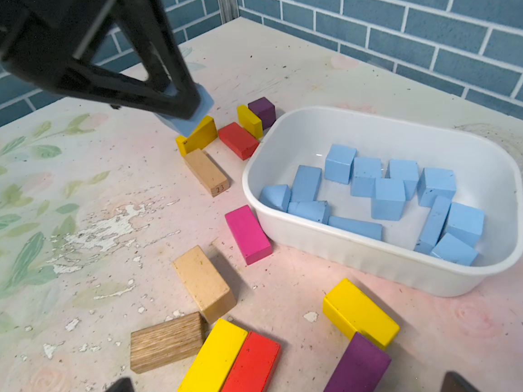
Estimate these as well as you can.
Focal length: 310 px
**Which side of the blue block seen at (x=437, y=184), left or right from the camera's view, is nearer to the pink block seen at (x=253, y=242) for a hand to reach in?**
left

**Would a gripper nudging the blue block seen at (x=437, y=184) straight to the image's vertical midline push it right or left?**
left

